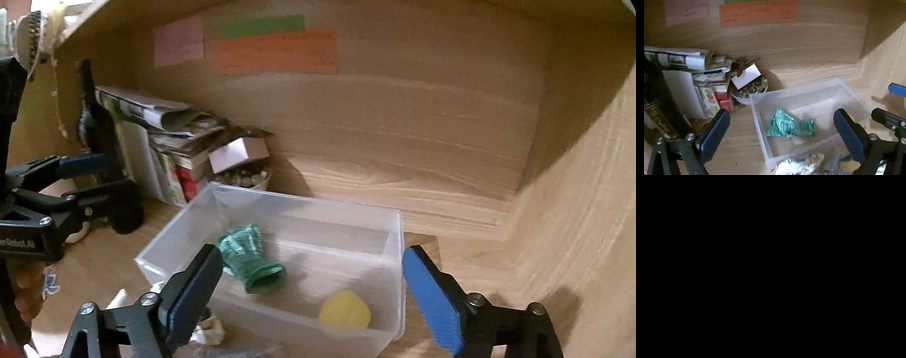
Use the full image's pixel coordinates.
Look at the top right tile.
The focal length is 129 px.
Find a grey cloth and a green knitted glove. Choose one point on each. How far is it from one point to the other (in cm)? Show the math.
Grey cloth: at (832, 170), depth ≈ 17.8 cm
Green knitted glove: at (789, 126), depth ≈ 25.9 cm
Difference across the image ≈ 10.5 cm
Depth difference = 25.9 - 17.8 = 8.1 cm
Distance = √(difference across the image² + depth difference²) = √(10.5² + 8.1²) = 13.3 cm
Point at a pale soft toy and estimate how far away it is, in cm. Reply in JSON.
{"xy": [799, 165], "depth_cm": 15.9}
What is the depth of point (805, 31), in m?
0.341
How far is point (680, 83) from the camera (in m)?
0.208
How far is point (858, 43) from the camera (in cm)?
39.3
